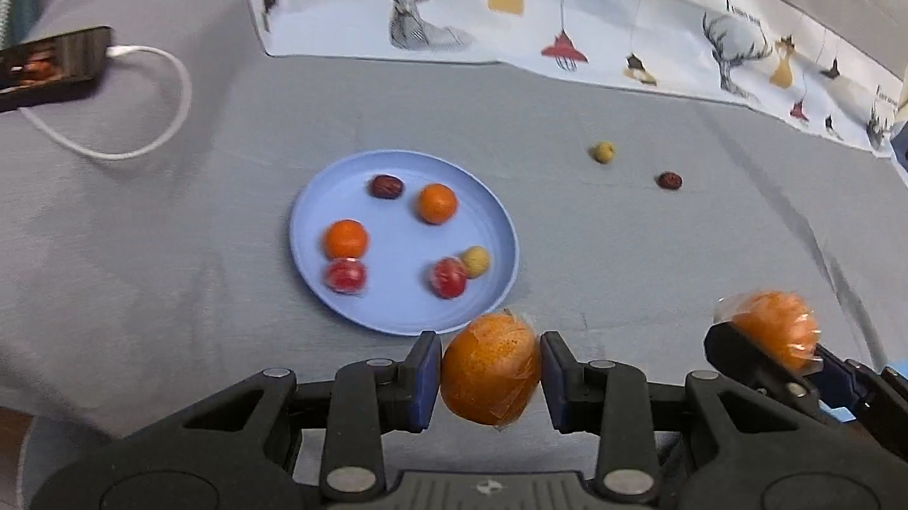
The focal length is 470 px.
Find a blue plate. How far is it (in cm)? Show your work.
Location: (396, 302)
Opposite edges: (290, 242), (517, 242)
Apparent span = 517 - 290 = 227 px
Physical span ≈ 20.2 cm
Distance = focal length × physical span / apparent span = 470 × 20.2 / 227 = 41.8 cm
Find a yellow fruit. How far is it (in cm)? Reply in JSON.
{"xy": [476, 259], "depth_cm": 41.0}
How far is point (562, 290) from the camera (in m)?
0.441
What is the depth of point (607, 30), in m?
0.743
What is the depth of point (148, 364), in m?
0.221
